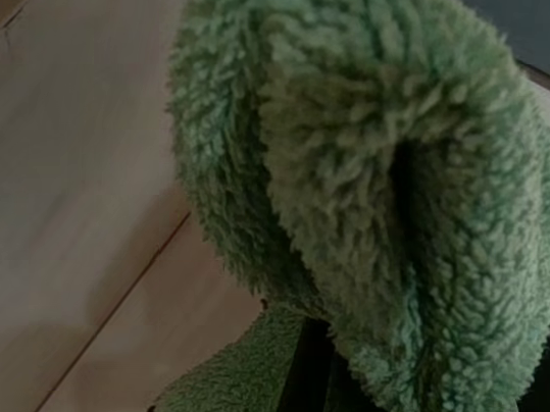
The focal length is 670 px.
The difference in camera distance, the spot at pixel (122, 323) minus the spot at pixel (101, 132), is 77 millimetres.
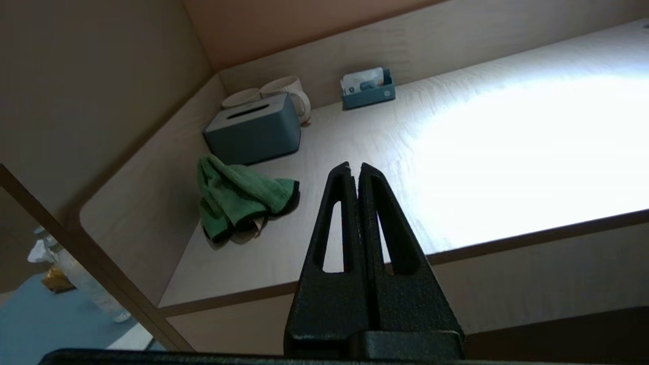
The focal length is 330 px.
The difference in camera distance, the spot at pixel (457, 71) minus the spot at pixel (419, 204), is 332 millimetres.
